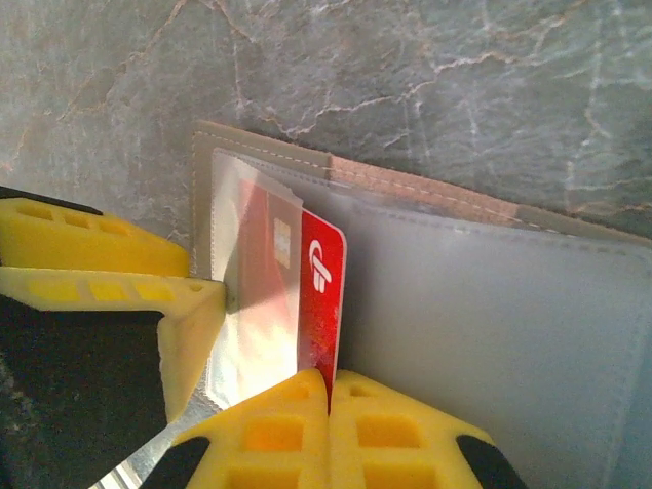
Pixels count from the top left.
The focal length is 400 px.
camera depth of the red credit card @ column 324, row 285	3.5 in
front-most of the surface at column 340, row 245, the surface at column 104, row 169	the surface at column 340, row 245
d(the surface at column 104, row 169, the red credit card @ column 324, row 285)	6.6 in
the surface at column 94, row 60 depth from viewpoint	7.7 in
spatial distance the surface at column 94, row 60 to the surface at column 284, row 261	6.5 in
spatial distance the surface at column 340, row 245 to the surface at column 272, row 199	1.6 in
